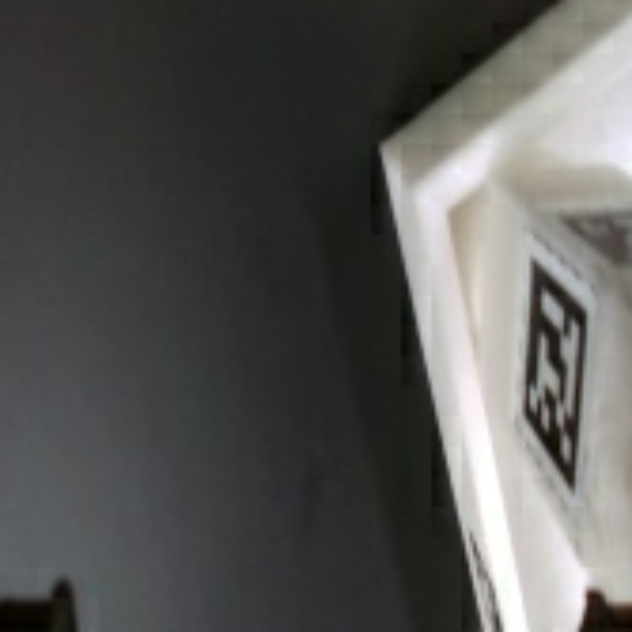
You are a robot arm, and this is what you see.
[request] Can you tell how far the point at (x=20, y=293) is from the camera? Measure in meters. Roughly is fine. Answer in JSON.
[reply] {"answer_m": 0.16}
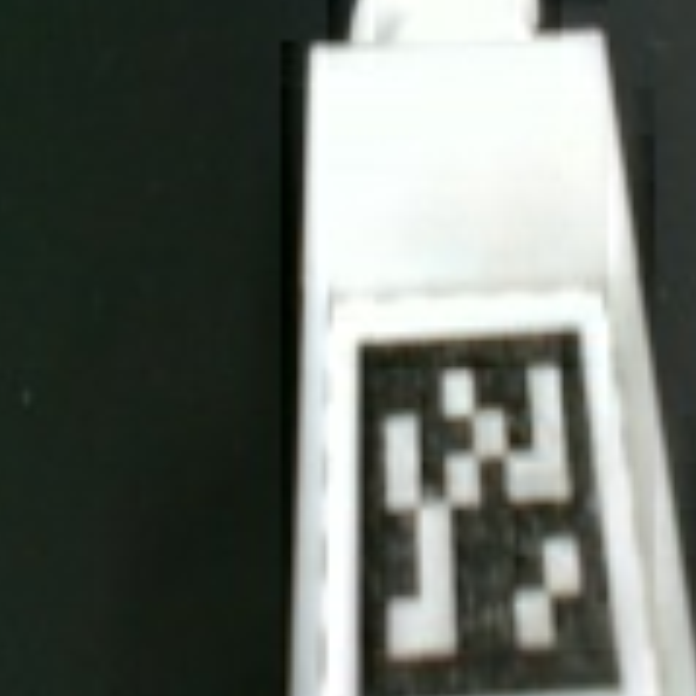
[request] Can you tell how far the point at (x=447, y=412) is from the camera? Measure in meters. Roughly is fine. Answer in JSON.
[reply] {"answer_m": 0.08}
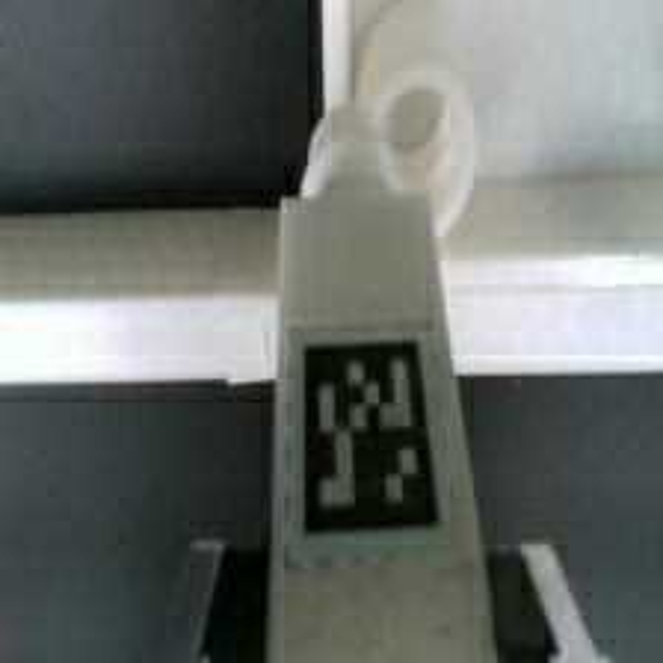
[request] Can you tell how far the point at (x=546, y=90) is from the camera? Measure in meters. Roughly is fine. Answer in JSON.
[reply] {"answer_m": 0.15}
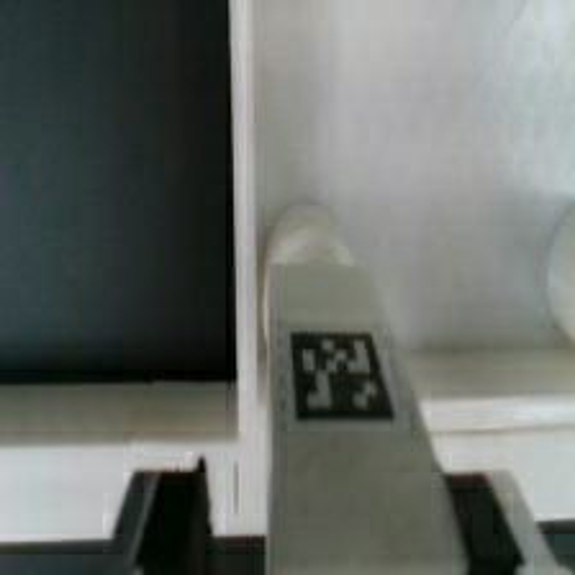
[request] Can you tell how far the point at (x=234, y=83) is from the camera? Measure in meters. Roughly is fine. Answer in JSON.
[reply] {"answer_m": 0.12}
